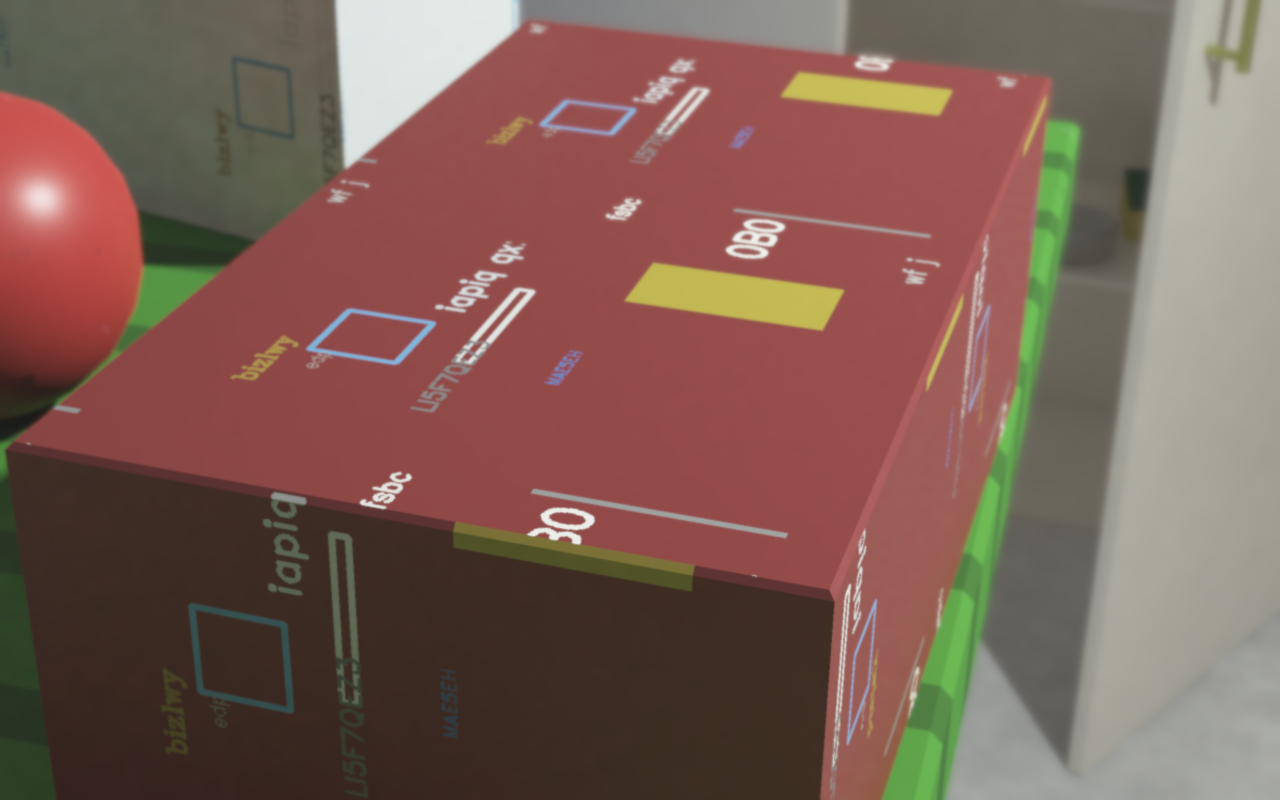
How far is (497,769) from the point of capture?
238mm

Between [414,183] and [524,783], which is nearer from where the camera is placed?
[524,783]

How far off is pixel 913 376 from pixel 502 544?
6.3 centimetres

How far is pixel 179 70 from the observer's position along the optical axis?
1.445ft

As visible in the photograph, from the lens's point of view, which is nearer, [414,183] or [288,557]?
[288,557]

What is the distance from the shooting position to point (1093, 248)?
6.664 ft

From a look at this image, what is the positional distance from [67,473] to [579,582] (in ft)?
0.207

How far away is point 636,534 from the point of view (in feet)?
0.732

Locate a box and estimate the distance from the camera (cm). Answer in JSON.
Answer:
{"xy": [553, 444], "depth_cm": 24.1}

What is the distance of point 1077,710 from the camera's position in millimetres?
1759

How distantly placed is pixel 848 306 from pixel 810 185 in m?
0.044

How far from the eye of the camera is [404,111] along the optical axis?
1.452ft

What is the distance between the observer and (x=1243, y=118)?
158.2 cm

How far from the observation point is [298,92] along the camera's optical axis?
1.399ft

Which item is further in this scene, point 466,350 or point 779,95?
point 779,95

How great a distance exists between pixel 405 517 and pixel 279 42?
8.70 inches

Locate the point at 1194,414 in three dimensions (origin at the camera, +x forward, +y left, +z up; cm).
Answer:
(170.3, -46.2, -1.2)

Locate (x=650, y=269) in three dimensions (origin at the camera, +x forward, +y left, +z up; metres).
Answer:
(0.285, -0.001, 0.018)
